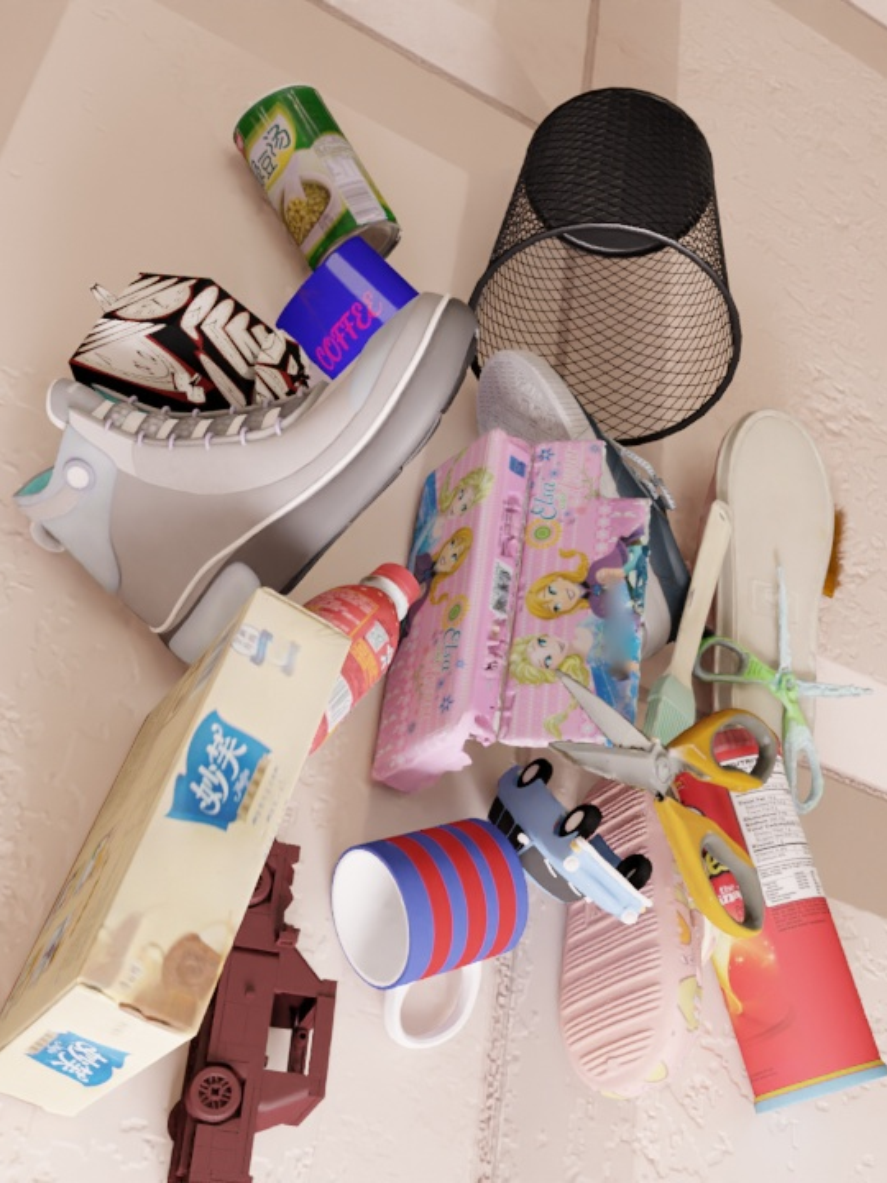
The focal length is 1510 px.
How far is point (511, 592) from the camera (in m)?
0.847
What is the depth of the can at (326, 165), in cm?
101.5
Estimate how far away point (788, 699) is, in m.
1.006
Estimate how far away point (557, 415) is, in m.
0.959
